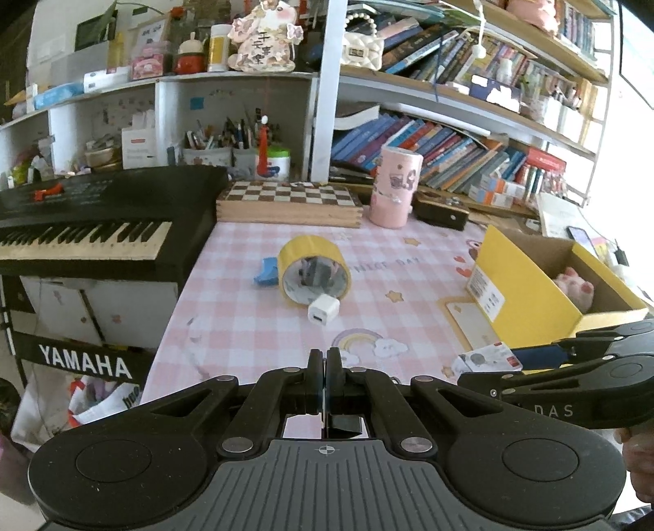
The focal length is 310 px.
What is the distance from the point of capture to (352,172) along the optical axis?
736 mm

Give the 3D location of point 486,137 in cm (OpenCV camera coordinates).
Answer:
(48.0, -44.0, 77.0)

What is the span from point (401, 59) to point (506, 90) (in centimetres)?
30.6

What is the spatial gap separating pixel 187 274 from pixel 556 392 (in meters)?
0.476

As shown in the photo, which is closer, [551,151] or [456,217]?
[456,217]

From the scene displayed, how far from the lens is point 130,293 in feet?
2.885

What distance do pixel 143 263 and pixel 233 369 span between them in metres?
0.264

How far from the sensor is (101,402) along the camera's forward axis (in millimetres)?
692

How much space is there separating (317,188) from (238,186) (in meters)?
0.173

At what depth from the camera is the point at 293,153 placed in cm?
84.5

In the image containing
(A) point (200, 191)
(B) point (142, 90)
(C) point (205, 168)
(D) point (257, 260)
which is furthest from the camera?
(B) point (142, 90)

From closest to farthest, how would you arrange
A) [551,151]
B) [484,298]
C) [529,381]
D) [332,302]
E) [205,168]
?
[529,381], [332,302], [484,298], [205,168], [551,151]

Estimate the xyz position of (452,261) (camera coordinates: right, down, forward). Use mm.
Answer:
(234, -38, 547)

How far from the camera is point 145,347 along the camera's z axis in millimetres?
1019

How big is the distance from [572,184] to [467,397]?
3.995 feet

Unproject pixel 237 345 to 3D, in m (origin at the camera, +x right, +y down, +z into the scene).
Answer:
(-0.101, 0.071, 0.322)

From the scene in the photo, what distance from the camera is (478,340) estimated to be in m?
0.369

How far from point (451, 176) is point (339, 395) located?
862 millimetres

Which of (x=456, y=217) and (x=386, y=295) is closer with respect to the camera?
(x=386, y=295)

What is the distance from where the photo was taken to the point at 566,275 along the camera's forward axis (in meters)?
0.416

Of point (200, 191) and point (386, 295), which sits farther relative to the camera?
point (200, 191)

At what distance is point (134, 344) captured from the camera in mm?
1005

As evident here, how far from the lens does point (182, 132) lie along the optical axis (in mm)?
750
